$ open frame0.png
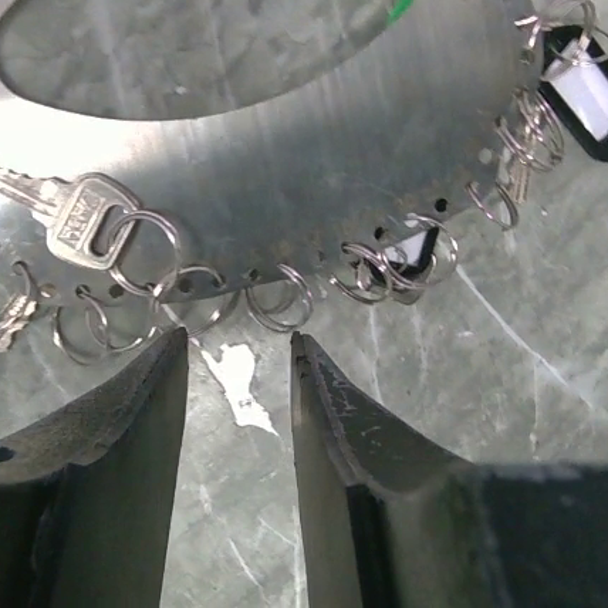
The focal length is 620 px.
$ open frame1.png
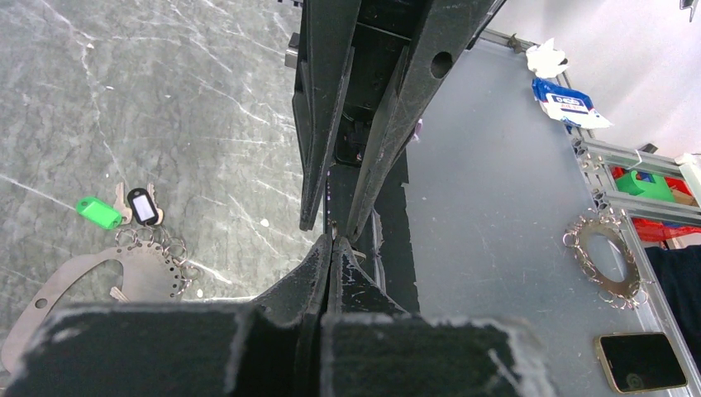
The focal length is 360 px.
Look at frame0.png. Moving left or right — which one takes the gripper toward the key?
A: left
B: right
A
